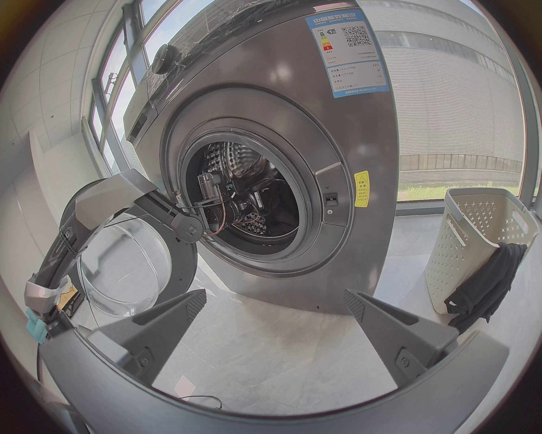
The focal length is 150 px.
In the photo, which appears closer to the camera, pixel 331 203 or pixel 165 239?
pixel 331 203

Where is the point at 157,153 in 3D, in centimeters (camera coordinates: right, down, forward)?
(-28.1, -15.7, 28.9)

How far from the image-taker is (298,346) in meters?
0.398

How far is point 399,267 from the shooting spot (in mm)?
487

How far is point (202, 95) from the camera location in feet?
0.584

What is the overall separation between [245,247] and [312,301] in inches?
10.81

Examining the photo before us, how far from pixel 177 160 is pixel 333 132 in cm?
31.9

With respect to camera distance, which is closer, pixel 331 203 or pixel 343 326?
pixel 331 203

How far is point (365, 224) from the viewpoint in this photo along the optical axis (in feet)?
0.694

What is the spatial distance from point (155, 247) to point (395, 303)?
2.618ft

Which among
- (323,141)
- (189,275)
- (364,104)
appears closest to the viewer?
(364,104)

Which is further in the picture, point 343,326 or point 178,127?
point 343,326

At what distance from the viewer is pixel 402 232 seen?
61.8 centimetres

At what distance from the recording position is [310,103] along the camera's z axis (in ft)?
0.480

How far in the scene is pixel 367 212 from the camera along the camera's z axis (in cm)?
20.0

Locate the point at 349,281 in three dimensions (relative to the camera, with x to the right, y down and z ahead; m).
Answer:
(0.186, 0.152, 0.306)

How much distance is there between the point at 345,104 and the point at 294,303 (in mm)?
563

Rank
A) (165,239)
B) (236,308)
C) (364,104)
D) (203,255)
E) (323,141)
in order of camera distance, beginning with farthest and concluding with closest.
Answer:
(236,308), (203,255), (165,239), (323,141), (364,104)

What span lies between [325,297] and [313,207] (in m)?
0.302

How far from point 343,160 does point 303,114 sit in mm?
78

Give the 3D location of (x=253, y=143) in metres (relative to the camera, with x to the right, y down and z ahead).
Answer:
(-0.027, -0.111, 0.207)

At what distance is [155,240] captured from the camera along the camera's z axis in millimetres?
336

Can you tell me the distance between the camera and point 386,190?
17.0 centimetres
